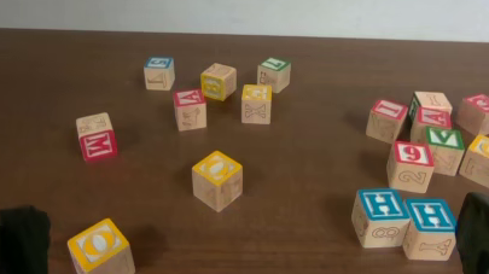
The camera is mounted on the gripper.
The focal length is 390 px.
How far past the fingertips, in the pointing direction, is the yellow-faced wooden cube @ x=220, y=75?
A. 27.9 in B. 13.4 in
B
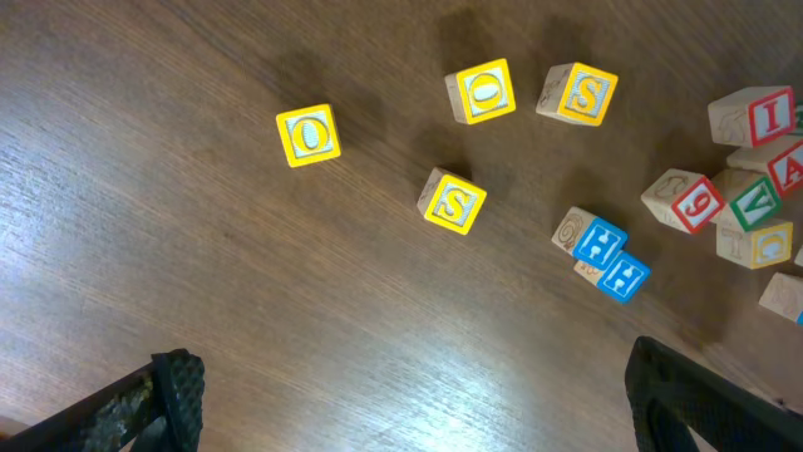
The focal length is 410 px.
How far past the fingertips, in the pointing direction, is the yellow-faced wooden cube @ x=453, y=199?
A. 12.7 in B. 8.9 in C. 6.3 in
C
